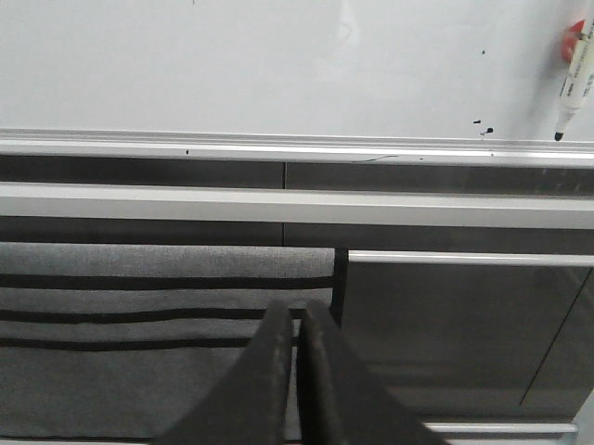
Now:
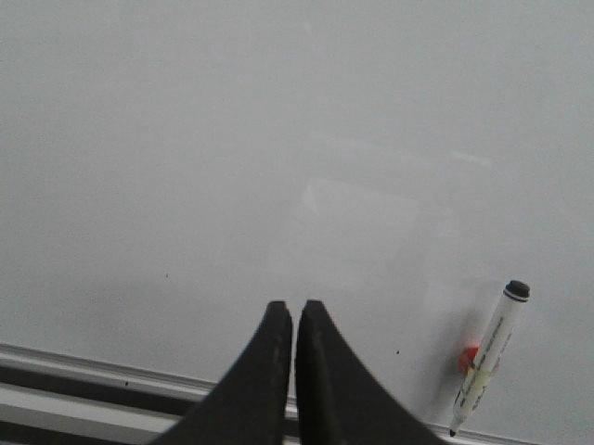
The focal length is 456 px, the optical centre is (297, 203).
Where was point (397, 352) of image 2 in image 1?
[483, 52]
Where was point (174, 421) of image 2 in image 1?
[248, 189]
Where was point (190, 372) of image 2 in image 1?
[252, 126]
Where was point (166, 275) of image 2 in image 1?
[196, 2]
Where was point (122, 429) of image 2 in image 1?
[198, 202]
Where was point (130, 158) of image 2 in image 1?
out of view
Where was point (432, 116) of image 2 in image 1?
out of view
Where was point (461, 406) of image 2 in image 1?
[569, 95]
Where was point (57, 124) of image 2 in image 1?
out of view
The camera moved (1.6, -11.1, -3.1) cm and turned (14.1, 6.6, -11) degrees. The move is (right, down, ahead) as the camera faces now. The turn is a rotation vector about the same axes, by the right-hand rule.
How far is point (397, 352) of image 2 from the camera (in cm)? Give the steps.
Same point in image 1: (483, 52)
Lens distortion: small
Without the rotation = (483, 52) rotated by (-14.1, -6.6, 11) degrees = (431, 202)
Parallax in y = 202 − 352 = -150 px
Pixels from centre = 202 − 203 = -1 px
Depth = (focal length × move down − pixels from centre × move ahead) / parallax = (456 × (-11.1) − (-1) × (-3.1)) / (-150) = (-5061.6 − 3.1) / (-150) = -5064.7 / (-150) = 33.8 cm
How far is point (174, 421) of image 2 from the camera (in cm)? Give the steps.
Same point in image 1: (248, 189)
Lens distortion: small
Without the rotation = (248, 189) rotated by (-14.1, -6.6, 11) degrees = (185, 288)
Parallax in y = 288 − 421 = -133 px
Pixels from centre = 288 − 203 = 85 px
Depth = (focal length × move down − pixels from centre × move ahead) / parallax = (456 × (-11.1) − 85 × (-3.1)) / (-133) = (-5061.6 − (-263.5)) / (-133) = -4798.1 / (-133) = 36.1 cm
